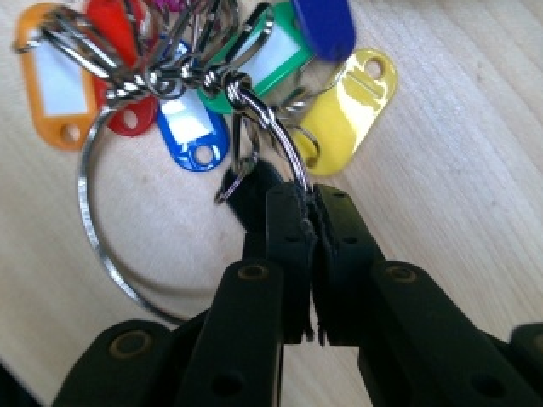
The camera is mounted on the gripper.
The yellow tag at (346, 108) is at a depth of 0.125 metres.
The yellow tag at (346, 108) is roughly 0.019 metres across.
